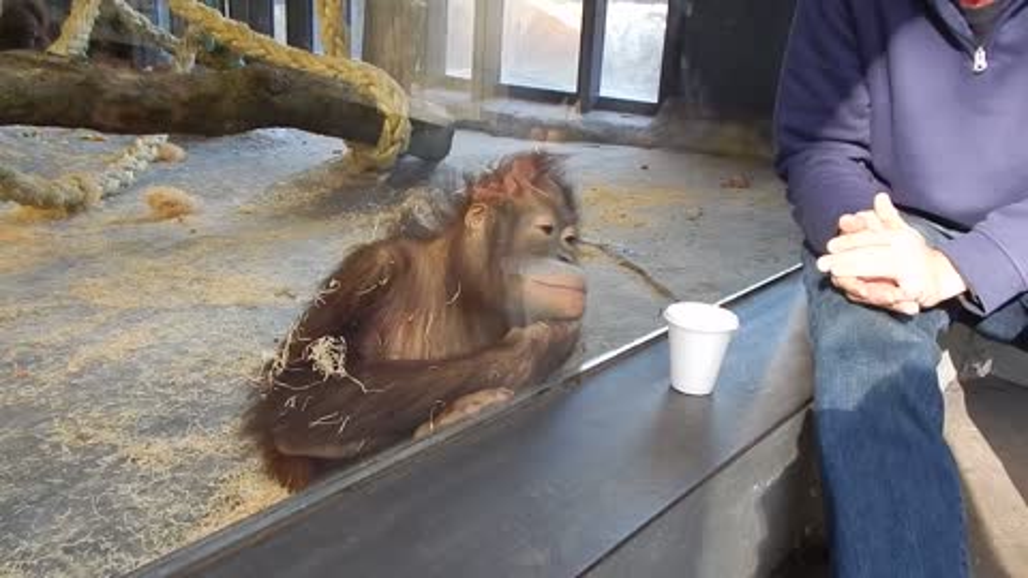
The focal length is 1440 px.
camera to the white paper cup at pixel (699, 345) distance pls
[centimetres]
147.0 cm
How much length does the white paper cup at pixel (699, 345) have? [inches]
3.7 in
